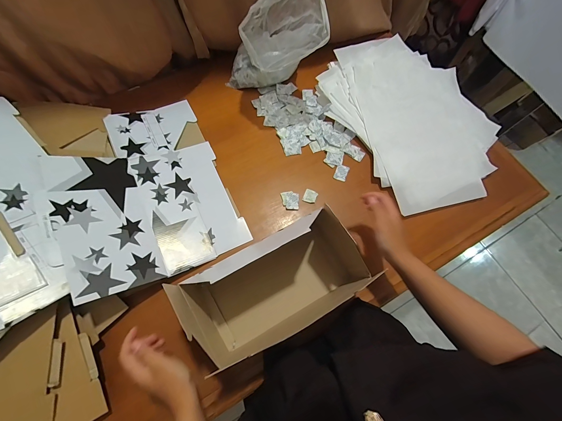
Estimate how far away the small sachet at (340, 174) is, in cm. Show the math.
Endpoints: (344, 165), (338, 180)
Physical size: about 3.9 cm
Size in pixels = sqrt((344 - 338)^2 + (180 - 165)^2) = 16 px
Focal length: about 250 px
Distance from the camera = focal length * physical size / size in pixels = 250 * 3.9 / 16 = 60.9 cm
